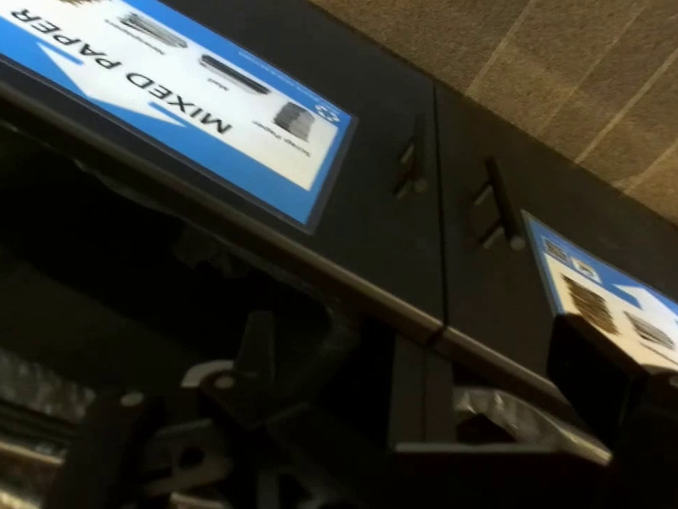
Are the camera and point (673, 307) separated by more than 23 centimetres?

Yes.

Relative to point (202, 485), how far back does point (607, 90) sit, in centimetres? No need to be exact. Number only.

74

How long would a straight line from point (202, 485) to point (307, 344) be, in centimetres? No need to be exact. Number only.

22

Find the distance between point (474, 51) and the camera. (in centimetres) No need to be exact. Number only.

85

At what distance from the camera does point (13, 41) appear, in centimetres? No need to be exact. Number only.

28

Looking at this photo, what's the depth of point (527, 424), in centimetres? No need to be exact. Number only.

32

